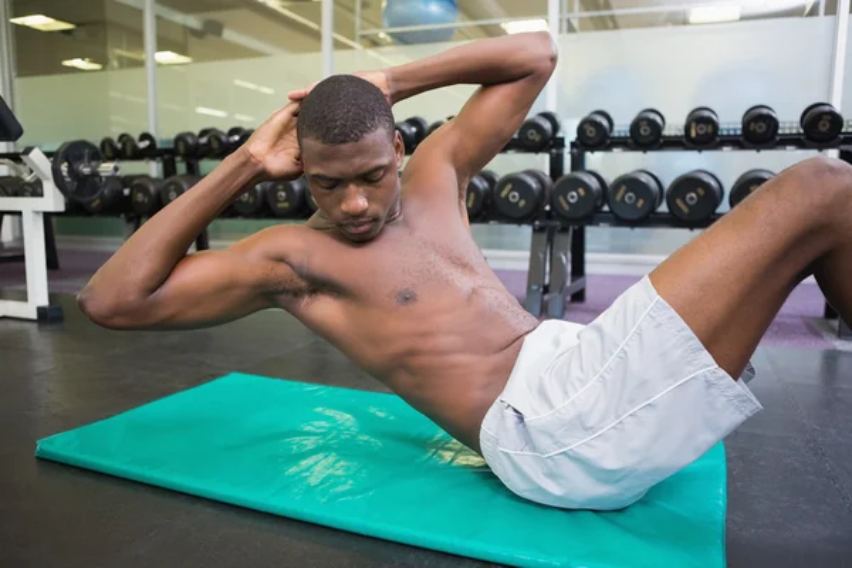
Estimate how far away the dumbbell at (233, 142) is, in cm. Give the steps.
Edge pixels: (207, 141), (253, 131)
True size ≈ 38.2 cm
Size in pixels = √((253 − 207)² + (141 − 131)²) = 47 px
Focal length ≈ 670 px
Distance = focal length × true size ÷ size in pixels = 670 × 38.2 ÷ 47 = 544.6 cm
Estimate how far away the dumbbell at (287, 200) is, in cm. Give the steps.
Edge pixels: (266, 198), (307, 198)
True size ≈ 28.9 cm
Size in pixels = 307 − 266 = 41 px
Distance = focal length × true size ÷ size in pixels = 670 × 28.9 ÷ 41 = 472.3 cm
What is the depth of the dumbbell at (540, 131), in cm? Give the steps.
Edge pixels: (518, 131), (558, 131)
True size ≈ 26.1 cm
Size in pixels = 558 − 518 = 40 px
Distance = focal length × true size ÷ size in pixels = 670 × 26.1 ÷ 40 = 437.2 cm
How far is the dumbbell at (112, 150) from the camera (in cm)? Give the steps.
Edge pixels: (110, 136), (110, 160)
True size ≈ 21.3 cm
Size in pixels = 160 − 136 = 24 px
Distance = focal length × true size ÷ size in pixels = 670 × 21.3 ÷ 24 = 594.6 cm
